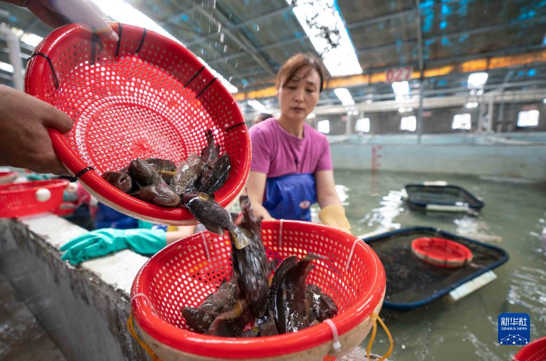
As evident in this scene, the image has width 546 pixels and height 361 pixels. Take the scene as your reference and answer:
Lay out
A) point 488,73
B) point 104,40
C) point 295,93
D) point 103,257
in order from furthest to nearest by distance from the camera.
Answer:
point 488,73, point 295,93, point 103,257, point 104,40

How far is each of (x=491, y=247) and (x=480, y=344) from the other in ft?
5.45

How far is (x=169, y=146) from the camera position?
1.55m

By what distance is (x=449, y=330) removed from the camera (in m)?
1.98

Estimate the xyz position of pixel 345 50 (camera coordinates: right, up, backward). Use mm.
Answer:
(3165, 5656, -11008)

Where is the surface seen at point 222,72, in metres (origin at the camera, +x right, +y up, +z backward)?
(-2.46, 5.32, -12.40)

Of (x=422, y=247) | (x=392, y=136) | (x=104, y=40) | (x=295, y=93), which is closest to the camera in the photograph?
(x=104, y=40)

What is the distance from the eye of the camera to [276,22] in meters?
8.58

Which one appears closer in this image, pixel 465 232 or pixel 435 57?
pixel 465 232

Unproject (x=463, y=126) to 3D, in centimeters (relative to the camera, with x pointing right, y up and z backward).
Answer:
(1215, 345, -1614)

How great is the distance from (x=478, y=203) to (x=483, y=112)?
951 cm

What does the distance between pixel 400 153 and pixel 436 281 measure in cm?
957

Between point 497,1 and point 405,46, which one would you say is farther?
point 405,46

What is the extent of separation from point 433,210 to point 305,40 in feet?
25.5

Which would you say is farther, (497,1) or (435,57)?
(435,57)

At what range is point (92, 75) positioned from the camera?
4.03 feet

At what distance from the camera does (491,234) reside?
4047 millimetres

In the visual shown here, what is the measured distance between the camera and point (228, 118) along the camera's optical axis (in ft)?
4.78

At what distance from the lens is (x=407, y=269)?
274 centimetres

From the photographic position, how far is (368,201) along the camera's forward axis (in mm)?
6465

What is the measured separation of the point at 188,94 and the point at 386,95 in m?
16.1

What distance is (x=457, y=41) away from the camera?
9891 millimetres

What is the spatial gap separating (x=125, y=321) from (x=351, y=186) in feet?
25.8
